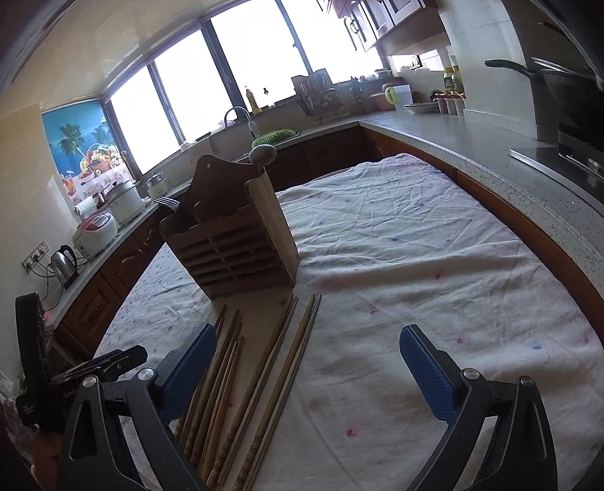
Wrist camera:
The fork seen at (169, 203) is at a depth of 28.9 cm.
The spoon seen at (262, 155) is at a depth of 25.9 cm.
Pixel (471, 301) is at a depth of 17.8 cm.
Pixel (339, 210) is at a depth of 40.3 cm.
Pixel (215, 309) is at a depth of 30.5 cm.
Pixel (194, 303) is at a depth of 32.9 cm.
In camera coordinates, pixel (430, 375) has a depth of 7.5 cm.
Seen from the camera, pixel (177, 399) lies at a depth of 6.7 cm.
